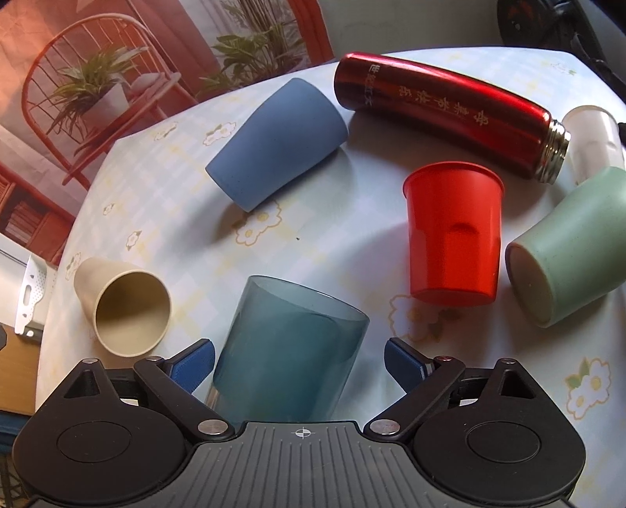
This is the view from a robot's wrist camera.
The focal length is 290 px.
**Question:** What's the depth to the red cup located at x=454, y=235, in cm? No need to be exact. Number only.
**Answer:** 13

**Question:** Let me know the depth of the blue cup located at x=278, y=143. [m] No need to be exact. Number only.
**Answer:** 0.20

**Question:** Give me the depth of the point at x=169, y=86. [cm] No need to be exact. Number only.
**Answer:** 64

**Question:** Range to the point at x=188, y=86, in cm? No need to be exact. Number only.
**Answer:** 68

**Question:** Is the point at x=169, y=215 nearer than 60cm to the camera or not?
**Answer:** yep

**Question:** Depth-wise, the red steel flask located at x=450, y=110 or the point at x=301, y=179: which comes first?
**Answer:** red steel flask located at x=450, y=110

